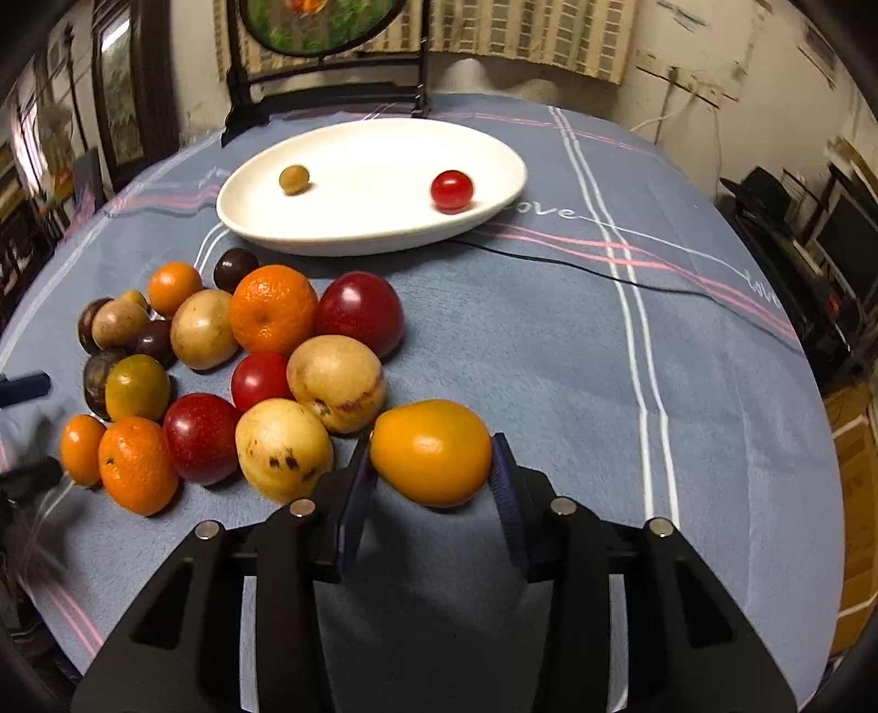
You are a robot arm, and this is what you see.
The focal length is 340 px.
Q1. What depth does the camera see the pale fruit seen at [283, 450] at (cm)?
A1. around 9.8 cm

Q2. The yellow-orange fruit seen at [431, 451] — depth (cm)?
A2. around 9.7 cm

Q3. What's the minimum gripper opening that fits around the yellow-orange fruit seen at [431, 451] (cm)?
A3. around 4.0 cm

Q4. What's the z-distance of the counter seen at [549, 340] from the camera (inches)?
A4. around 6.6 in

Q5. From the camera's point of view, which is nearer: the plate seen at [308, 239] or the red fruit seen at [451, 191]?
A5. the plate

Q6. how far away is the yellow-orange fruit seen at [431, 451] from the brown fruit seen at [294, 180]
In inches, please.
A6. around 10.2 in

